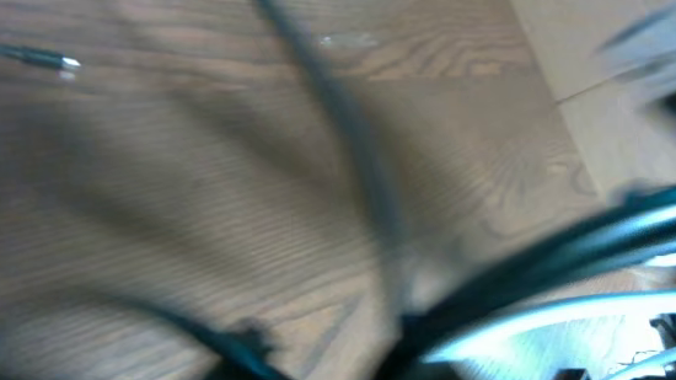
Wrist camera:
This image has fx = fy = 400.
How much farther from the camera is the spot at <309, 214> than the spot at <5, 303> (centimeters)? No need to be exact. Answer in JSON. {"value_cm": 13}
Now find how far the spot at <387, 293> is from the spot at <309, 214>. [centimeters] No need to be exact. Answer in JSON. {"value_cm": 10}
How much larger is the depth of the spot at <452, 242> than that of the spot at <387, 293> (centimeters)? No need to be exact. Answer in JSON. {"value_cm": 8}
what's the gap in depth from the spot at <82, 293> to the spot at <170, 133>
[centimeters] No need to be exact. Answer in JSON. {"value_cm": 6}
Looking at this photo, what's the depth of the spot at <600, 20> (centimeters)? No need to be exact. Answer in JSON. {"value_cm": 66}
